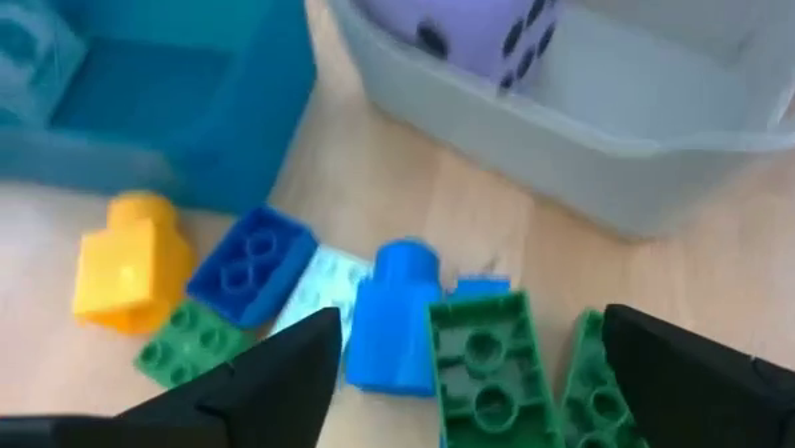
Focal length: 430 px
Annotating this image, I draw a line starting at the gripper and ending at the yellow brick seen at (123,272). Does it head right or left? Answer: Left
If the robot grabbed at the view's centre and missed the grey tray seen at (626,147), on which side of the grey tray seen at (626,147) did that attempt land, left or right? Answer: Left
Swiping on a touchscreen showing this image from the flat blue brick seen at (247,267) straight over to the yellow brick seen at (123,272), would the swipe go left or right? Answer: Left
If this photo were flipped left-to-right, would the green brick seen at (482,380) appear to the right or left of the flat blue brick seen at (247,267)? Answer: Left
